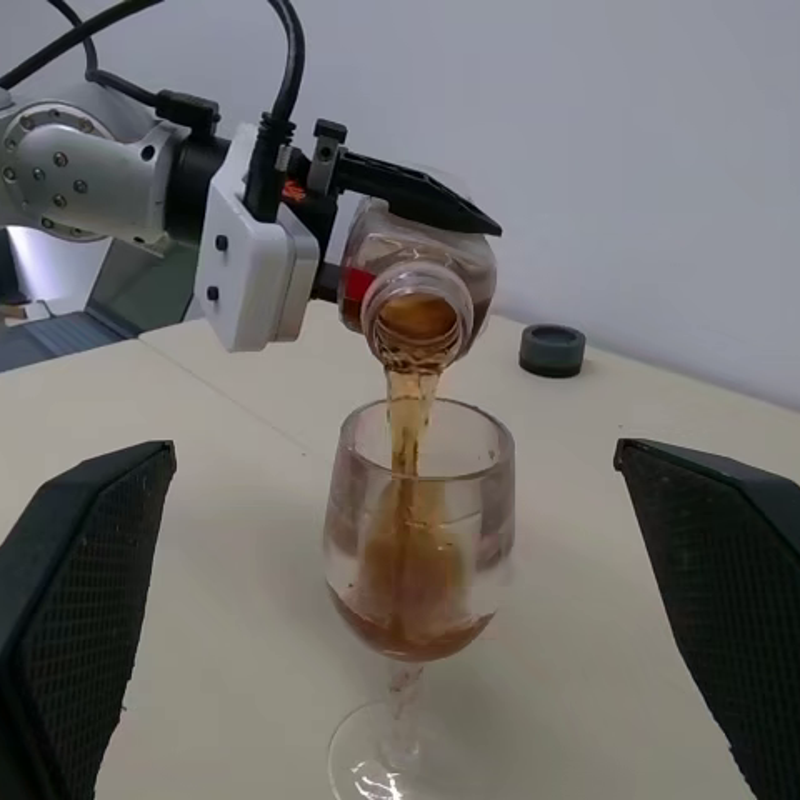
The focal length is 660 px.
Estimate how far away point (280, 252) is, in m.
0.206
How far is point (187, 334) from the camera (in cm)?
74.1
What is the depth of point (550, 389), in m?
0.616
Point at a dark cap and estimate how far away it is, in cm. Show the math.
Location: (552, 349)
Endpoints: (521, 347), (583, 355)
Span in the image = sqrt((583 - 521)**2 + (355 - 347)**2) = 63 px
True span ~ 5.9 cm
Distance from the camera = focal length * true span / span in the image = 660 * 5.9 / 63 = 61.8 cm
